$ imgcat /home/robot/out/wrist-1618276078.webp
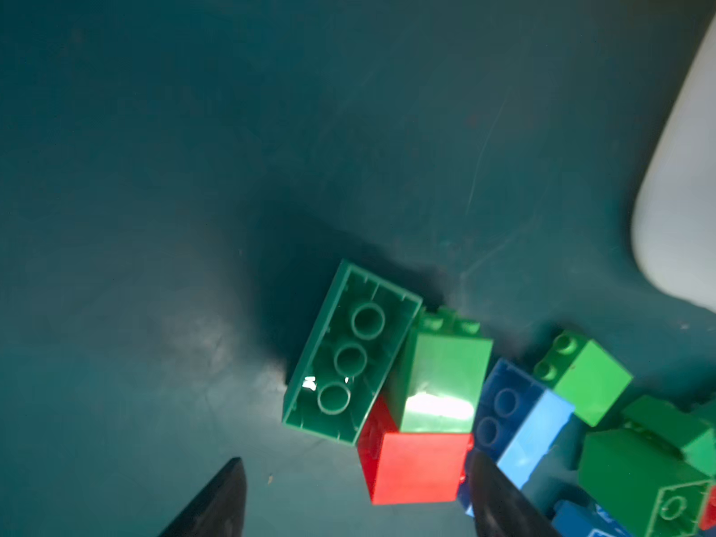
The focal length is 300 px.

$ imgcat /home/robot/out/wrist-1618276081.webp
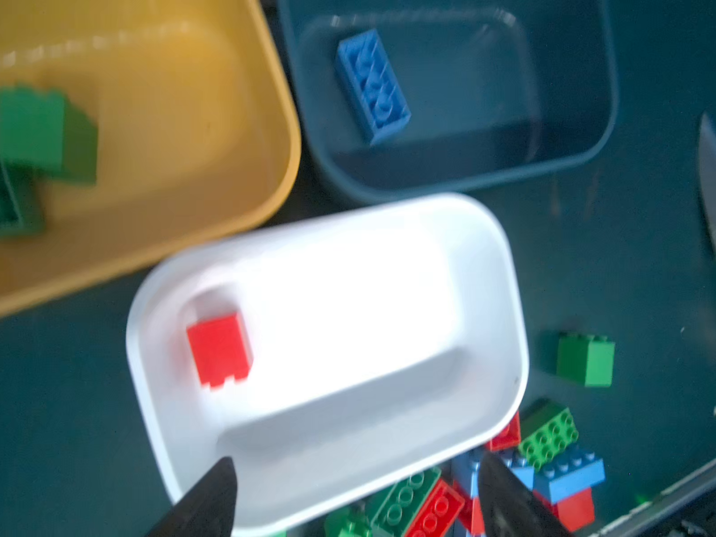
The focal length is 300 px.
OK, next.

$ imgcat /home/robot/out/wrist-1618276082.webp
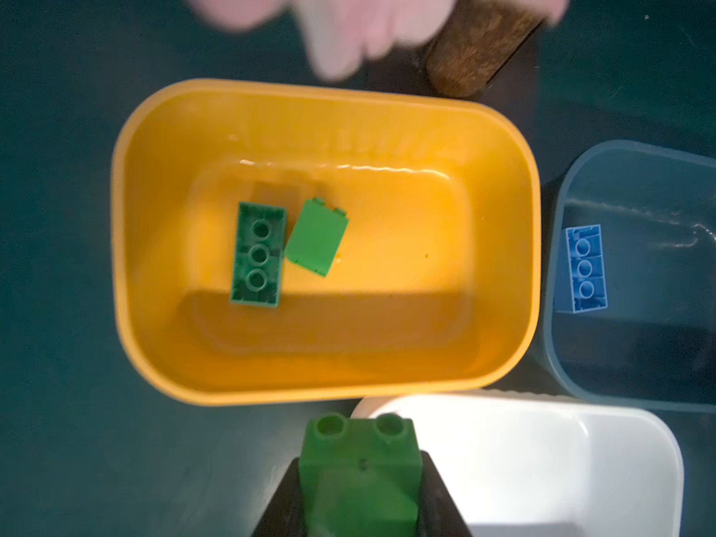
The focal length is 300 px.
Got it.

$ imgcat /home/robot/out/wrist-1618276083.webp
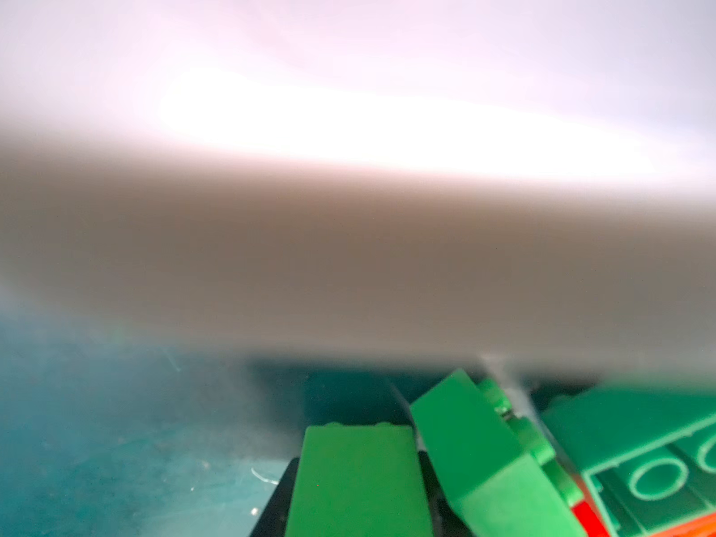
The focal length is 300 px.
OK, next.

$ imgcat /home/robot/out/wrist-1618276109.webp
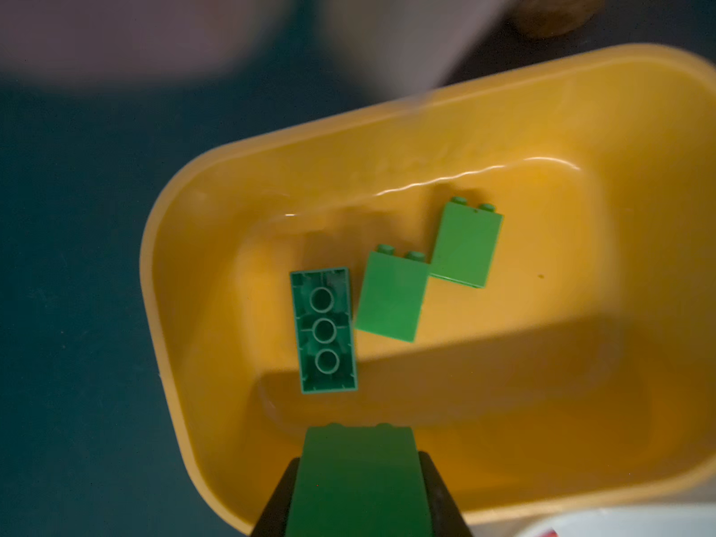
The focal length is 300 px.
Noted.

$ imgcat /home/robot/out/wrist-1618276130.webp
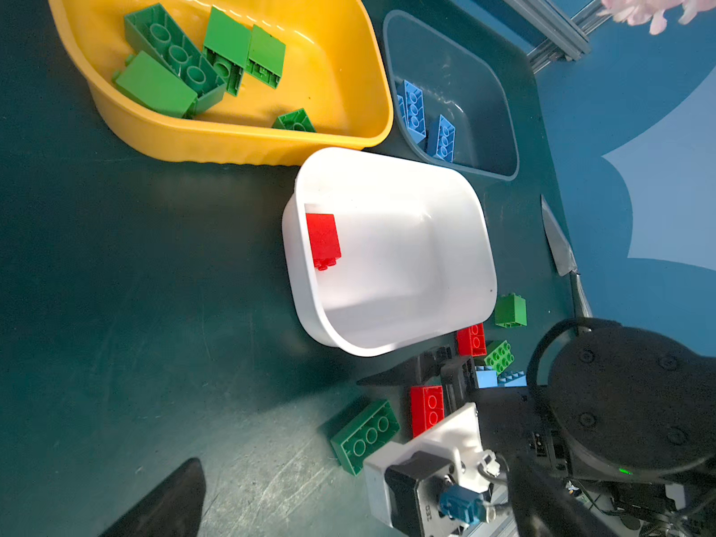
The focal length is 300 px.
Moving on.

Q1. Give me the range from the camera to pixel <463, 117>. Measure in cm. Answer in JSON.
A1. {"answer_cm": 49.6}

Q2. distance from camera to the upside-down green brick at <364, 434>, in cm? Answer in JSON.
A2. {"answer_cm": 26.7}

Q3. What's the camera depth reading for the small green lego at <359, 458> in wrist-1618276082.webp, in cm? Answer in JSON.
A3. {"answer_cm": 7.1}

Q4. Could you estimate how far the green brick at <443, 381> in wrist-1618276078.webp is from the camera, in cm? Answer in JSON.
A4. {"answer_cm": 11.2}

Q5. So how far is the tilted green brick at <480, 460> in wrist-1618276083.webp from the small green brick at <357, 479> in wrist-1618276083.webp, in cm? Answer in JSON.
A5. {"answer_cm": 3.0}

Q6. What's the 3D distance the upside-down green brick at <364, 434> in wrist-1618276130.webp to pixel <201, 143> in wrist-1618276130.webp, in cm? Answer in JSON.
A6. {"answer_cm": 25.8}

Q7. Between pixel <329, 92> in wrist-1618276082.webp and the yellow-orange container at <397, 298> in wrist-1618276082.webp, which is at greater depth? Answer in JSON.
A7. {"answer": "yellow-orange container at <397, 298> in wrist-1618276082.webp"}

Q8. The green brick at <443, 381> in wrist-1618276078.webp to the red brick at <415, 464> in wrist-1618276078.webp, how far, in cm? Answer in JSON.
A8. {"answer_cm": 3.4}

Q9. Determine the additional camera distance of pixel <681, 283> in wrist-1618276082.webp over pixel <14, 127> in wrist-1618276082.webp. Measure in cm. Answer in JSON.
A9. {"answer_cm": 7.4}

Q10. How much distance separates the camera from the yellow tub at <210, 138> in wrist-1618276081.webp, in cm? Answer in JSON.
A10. {"answer_cm": 22.5}

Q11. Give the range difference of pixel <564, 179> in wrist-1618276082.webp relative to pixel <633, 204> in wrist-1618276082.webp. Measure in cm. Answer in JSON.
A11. {"answer_cm": -7.3}

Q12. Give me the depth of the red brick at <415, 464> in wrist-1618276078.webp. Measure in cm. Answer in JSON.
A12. {"answer_cm": 11.5}

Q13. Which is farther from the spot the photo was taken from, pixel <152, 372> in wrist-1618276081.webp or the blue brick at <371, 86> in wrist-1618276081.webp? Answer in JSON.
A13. {"answer": "blue brick at <371, 86> in wrist-1618276081.webp"}

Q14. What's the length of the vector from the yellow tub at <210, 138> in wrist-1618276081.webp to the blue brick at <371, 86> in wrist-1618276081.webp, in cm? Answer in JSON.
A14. {"answer_cm": 12.4}

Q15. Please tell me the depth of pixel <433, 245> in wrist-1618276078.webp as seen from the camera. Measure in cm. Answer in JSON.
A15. {"answer_cm": 13.5}

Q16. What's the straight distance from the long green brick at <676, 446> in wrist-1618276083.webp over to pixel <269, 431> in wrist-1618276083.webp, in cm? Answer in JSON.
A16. {"answer_cm": 11.0}

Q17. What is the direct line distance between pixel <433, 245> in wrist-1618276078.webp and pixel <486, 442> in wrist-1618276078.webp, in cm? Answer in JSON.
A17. {"answer_cm": 9.2}

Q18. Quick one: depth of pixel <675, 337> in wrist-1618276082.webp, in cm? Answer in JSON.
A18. {"answer_cm": 27.8}

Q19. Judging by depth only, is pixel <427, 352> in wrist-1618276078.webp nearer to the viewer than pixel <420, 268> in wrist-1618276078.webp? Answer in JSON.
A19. {"answer": true}

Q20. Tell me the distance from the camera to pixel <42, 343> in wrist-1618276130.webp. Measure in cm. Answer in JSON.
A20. {"answer_cm": 17.5}

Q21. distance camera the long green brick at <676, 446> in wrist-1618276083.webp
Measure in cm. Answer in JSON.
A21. {"answer_cm": 7.2}

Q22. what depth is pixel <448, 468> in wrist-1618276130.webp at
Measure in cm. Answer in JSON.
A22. {"answer_cm": 15.9}

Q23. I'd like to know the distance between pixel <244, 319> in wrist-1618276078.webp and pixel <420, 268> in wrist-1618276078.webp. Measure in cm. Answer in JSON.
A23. {"answer_cm": 7.9}

